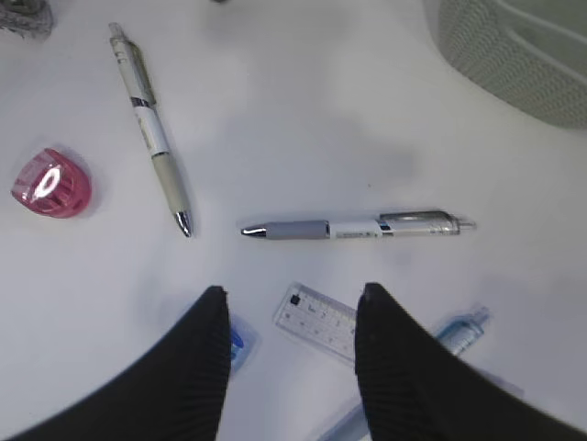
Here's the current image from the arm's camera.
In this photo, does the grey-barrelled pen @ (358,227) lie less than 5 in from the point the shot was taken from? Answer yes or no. No
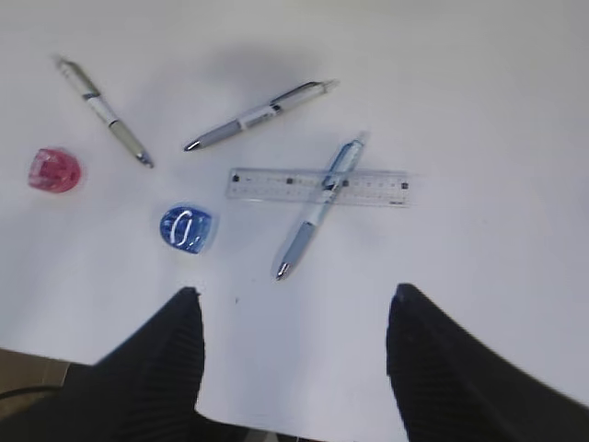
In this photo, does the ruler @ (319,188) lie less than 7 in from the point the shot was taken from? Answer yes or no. No
